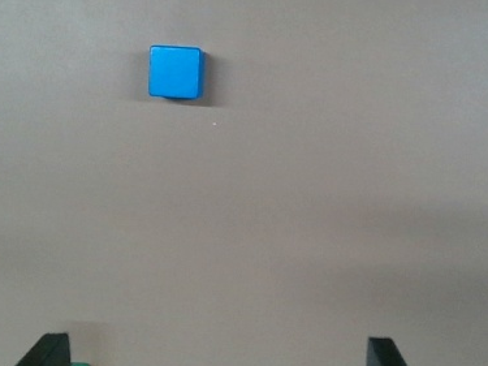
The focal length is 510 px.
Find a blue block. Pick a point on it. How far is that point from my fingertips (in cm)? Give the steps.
Where the fingertips would meet: pixel (223, 349), depth ~ 16.4 cm
Blue block: pixel (177, 67), depth ~ 49.6 cm
Ahead = object depth - fingertip depth = 49.6 - 16.4 = 33.2 cm
Right of the fingertips ~ -6.7 cm
Down from the fingertips ~ -15.7 cm
Total distance = sqrt(ahead**2 + right**2 + down**2) = sqrt(33.2**2 + (-6.7)**2 + (-15.7)**2) = 37.3 cm
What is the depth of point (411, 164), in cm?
55.4
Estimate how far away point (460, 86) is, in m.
0.54
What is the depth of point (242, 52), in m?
0.54
